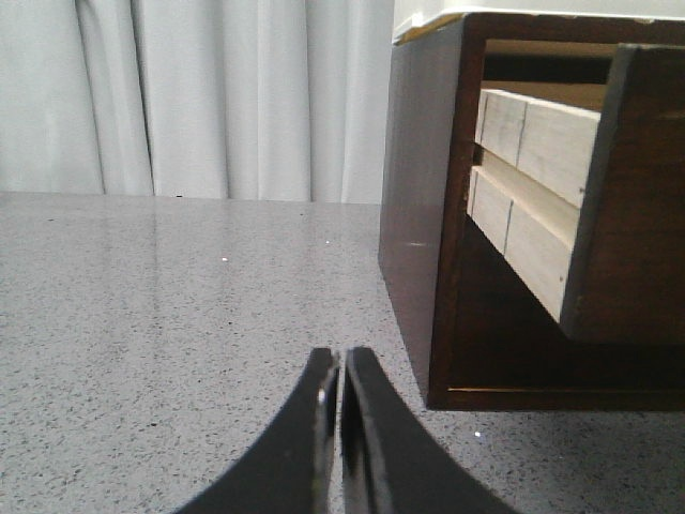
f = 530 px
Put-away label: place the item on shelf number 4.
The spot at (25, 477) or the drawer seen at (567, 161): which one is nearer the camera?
The drawer seen at (567, 161)
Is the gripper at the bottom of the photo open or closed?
The gripper is almost fully closed, with only a narrow gap between its fingertips.
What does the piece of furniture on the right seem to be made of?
It seems to be made of wood.
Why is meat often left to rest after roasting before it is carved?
Resting helps the meat hold on to its juices when it is cut.
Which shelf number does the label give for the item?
Shelf number 4.
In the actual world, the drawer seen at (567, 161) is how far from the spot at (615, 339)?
5.3 centimeters
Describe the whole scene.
A dark brown cabinet with a pulled-out section showing pale sides stands on the right of a grey speckled surface. White curtains hang in the background, and two black gripper fingers reach in from the bottom edge. The rest of the surface is mostly clear.
